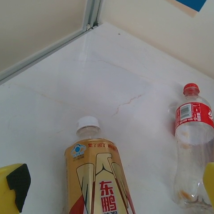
The TCP must translate sideways to align with the red-labelled bottle at pixel <192, 134>, by 11.7 centimeters right.
In this image, the gold-labelled bottle at pixel <97, 171> sits on the gripper's left.
Along the gripper's pointing direction, the red-labelled bottle at pixel <192, 134> lies ahead of the fingertips by 15.2 centimeters.
